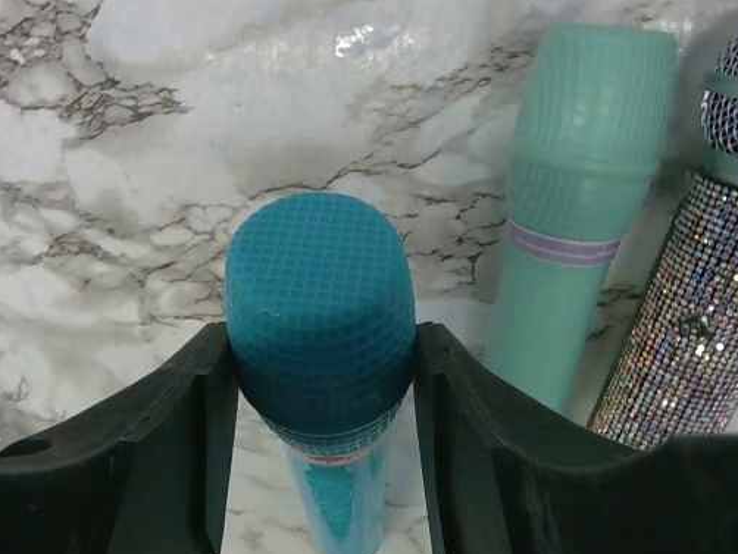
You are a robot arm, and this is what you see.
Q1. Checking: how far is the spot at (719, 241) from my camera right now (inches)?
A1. Looks like 6.5 in.

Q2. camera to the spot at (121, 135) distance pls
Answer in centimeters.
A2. The camera is 25.7 cm from the spot at (121, 135).

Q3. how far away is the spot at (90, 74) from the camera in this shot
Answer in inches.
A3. Around 9.8 in.

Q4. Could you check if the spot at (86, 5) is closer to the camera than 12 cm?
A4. no

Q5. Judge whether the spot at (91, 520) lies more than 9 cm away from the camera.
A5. no

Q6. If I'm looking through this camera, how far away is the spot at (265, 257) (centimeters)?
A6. Approximately 11.7 cm.

